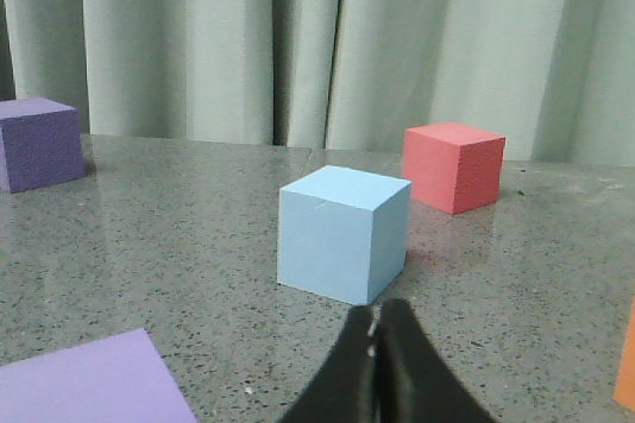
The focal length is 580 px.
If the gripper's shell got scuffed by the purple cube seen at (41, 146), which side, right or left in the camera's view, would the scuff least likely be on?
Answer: right
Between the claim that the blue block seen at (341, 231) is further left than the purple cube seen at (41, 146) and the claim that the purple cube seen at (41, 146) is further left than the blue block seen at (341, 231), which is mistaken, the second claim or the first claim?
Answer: the first claim
